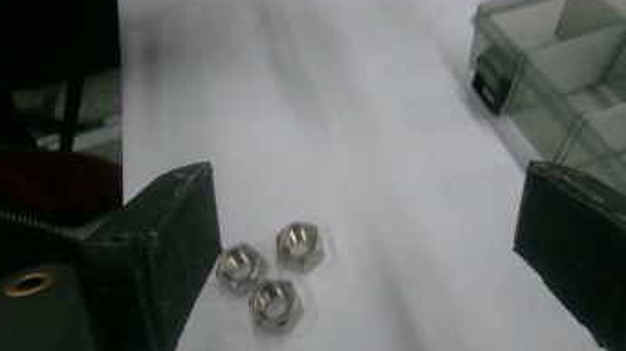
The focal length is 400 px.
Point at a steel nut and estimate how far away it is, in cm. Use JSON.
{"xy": [242, 265], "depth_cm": 19.6}
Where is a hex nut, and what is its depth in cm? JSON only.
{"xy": [273, 302], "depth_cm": 18.5}
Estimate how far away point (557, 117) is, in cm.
18.8
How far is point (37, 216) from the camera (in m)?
0.30
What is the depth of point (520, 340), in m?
0.16
